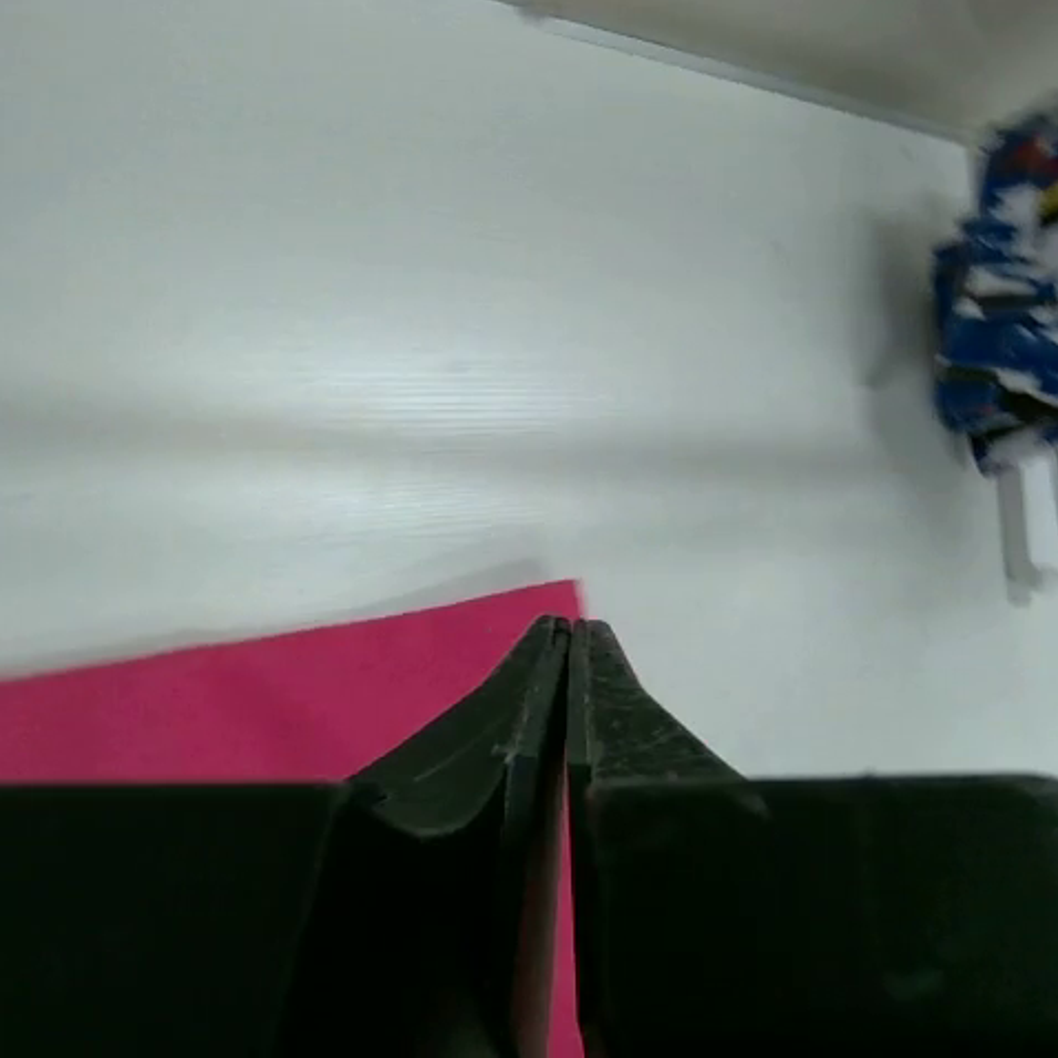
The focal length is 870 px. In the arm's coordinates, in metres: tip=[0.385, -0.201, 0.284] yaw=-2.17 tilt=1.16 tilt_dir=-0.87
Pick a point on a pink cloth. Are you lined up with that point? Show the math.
Pink cloth: pixel (304, 704)
Where the gripper would land if it went straight down: (275, 680)
Error right in the picture ≈ 0.013 m
Error up in the picture ≈ -0.010 m
Picture right, in the arm's axes = (cos(yaw), sin(yaw)) = (cos(-2.17), sin(-2.17)) = (-0.564, -0.826)
Picture up, in the arm's axes = (-sin(yaw), cos(yaw)) = (0.826, -0.564)
Move = error right * picture right + error up * picture up = 0.013 * (-0.564, -0.826) + (-0.010) * (0.826, -0.564) = (-0.016, -0.005) m
Target = tip + move = (0.385, -0.201) + (-0.016, -0.005) = (0.369, -0.206) m
Distance to move = sqrt((-0.016)^2 + (-0.005)^2) = 0.017 m
Lined up (within 0.02 m)? 0.017 < 0.02, so yes
